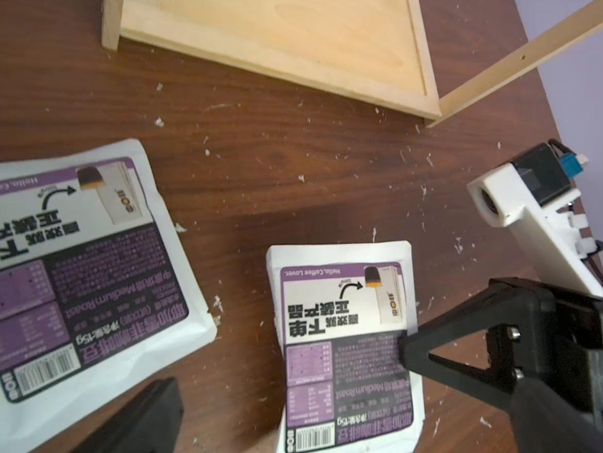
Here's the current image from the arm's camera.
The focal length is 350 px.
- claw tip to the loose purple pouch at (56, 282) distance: 15.7 cm.
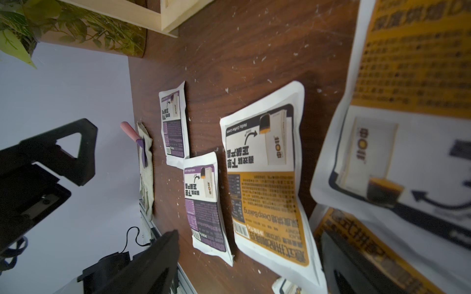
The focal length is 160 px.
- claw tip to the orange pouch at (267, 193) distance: 3.5 cm.
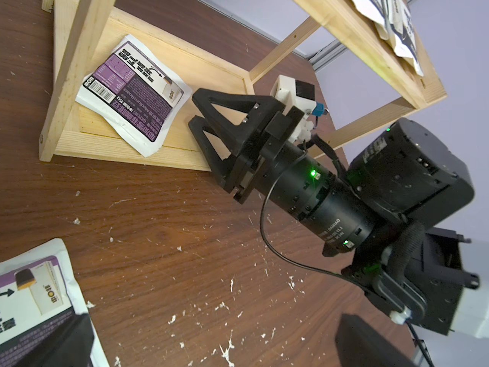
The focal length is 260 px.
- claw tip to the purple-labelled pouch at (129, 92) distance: 21.6 cm.
